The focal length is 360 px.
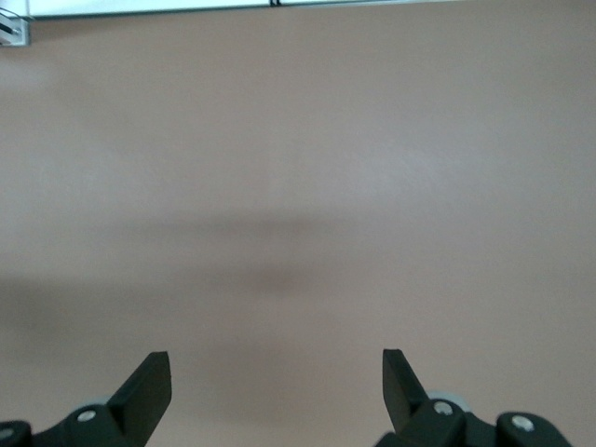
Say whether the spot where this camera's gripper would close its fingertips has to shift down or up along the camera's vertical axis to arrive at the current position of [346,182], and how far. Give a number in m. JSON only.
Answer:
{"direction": "up", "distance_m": 0.126}

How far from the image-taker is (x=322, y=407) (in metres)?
0.599

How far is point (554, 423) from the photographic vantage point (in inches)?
21.93

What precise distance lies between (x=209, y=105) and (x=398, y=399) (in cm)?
55.4

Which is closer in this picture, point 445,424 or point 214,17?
point 445,424

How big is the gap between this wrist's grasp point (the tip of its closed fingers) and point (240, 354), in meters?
0.480

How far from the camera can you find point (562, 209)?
1.750 feet

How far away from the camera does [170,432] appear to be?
2.073 feet

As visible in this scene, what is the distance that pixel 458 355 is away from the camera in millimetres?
567

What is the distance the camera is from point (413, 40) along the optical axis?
21.19 inches

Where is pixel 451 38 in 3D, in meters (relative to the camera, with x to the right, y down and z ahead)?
(0.224, -0.277, 0.532)

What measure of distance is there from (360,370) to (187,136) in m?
0.476

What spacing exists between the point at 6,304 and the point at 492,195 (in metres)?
0.850

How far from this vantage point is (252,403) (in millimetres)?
612

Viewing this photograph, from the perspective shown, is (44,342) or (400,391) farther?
(44,342)

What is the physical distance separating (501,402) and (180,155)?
65.1 centimetres

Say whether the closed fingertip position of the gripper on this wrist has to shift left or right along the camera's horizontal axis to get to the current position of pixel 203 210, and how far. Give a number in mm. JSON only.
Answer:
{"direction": "left", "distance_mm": 150}

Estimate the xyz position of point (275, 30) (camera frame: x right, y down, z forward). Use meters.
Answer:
(-0.039, -0.305, 0.561)

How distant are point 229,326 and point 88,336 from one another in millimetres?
260

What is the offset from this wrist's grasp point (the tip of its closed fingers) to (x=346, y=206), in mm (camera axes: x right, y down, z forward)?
(84, -89, 407)

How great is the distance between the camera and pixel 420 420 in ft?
0.325

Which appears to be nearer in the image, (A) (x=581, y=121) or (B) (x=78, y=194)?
(A) (x=581, y=121)

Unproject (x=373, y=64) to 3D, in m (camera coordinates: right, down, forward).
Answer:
(0.112, -0.245, 0.548)

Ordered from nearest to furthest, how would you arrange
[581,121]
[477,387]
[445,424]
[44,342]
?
[445,424] < [581,121] < [477,387] < [44,342]

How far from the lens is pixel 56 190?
2.043 ft

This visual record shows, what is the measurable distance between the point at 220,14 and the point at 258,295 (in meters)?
0.457

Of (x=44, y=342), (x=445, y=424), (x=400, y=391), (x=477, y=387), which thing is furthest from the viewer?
(x=44, y=342)
